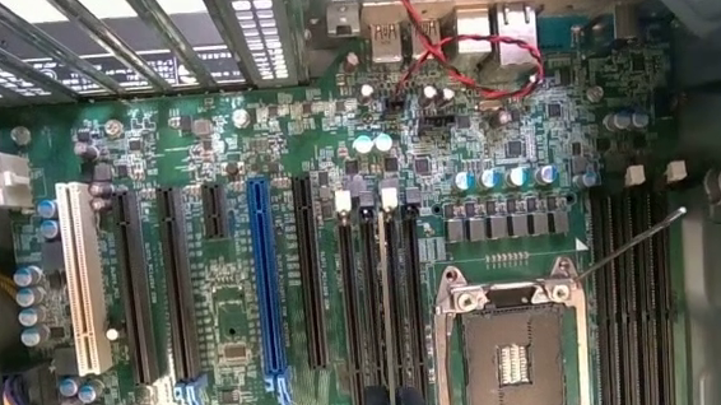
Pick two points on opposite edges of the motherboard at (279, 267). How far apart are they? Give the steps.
Physical size ≈ 27.4 cm
Endpoints: (19, 295), (593, 235)
Size in pixels = √((593 − 19)² + (295 − 235)²) = 577 px
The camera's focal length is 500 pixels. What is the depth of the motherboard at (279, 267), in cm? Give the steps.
Distance = focal length × physical size / size in pixels = 500 × 27.4 / 577 = 23.7 cm
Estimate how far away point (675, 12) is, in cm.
19.5
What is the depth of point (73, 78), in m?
0.209
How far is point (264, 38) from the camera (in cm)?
17.6
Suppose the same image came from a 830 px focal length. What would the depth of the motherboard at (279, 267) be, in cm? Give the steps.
Distance = focal length × physical size / size in pixels = 830 × 27.4 / 577 = 39.4 cm
